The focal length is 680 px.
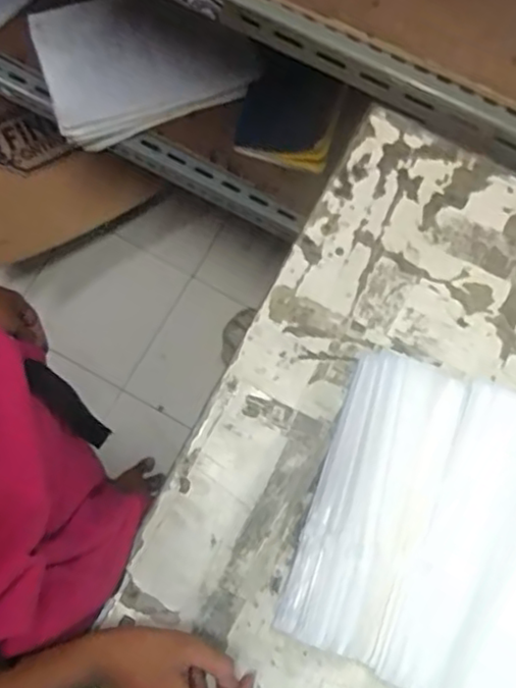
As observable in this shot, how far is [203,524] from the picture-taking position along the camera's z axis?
60.9cm

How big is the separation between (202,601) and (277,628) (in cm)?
7.3

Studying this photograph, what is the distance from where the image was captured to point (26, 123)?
1.459 m

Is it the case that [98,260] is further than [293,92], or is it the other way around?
[98,260]

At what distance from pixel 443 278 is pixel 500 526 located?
0.813ft

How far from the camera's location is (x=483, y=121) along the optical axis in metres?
0.719

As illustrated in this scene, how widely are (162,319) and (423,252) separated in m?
0.917

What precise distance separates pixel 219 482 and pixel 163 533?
0.228 feet

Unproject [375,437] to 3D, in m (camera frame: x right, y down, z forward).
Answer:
(0.105, 0.086, 0.607)

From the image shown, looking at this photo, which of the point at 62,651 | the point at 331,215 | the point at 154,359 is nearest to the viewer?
the point at 62,651

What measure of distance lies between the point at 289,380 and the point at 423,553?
7.94 inches

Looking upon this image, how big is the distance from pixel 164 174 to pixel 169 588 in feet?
2.440

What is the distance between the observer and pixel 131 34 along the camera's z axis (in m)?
1.137

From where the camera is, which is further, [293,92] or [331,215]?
[293,92]

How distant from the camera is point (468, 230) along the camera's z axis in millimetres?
707

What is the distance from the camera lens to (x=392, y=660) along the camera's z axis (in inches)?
20.61

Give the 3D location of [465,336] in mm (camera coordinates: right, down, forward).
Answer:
(202, -5, 678)

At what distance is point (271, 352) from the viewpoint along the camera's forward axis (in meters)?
0.659

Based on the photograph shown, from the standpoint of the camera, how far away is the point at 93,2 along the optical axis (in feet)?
3.797

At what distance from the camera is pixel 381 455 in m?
0.598

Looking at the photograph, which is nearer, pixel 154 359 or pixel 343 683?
pixel 343 683

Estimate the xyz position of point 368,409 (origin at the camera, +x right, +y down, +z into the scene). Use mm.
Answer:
(101, 62, 624)

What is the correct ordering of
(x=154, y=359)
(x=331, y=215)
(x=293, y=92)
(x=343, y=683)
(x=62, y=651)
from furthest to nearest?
(x=154, y=359), (x=293, y=92), (x=331, y=215), (x=343, y=683), (x=62, y=651)
